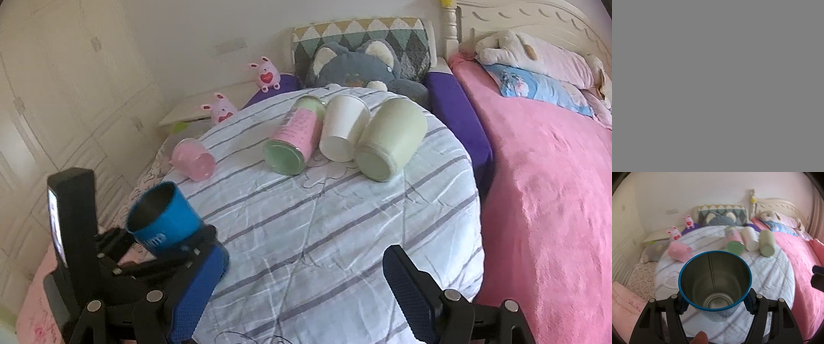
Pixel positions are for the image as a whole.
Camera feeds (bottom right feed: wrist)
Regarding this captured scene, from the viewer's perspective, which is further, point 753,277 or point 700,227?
point 700,227

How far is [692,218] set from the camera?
0.997 meters

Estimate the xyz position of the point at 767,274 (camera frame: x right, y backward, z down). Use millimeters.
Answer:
(151, -209, 44)

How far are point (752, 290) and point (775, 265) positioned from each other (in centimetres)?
21.6

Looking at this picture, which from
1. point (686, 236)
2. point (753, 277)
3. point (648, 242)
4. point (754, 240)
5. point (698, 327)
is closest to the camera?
point (698, 327)

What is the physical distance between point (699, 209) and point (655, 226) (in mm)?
1038

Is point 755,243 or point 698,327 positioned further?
point 755,243

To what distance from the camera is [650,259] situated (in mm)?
855

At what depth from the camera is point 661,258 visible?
0.931 ft

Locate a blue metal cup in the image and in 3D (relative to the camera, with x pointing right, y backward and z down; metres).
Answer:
(715, 278), at (-0.001, -0.117, 0.027)

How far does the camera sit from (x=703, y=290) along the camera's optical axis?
122 millimetres

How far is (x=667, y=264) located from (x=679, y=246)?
0.084 m

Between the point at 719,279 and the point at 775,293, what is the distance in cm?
16.5

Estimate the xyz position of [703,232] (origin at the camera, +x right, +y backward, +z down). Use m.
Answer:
(-0.072, -0.417, -0.141)

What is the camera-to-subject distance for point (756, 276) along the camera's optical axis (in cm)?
20.9

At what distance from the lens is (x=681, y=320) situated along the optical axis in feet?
0.423

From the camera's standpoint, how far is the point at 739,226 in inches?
36.96

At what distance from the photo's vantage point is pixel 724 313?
0.217ft
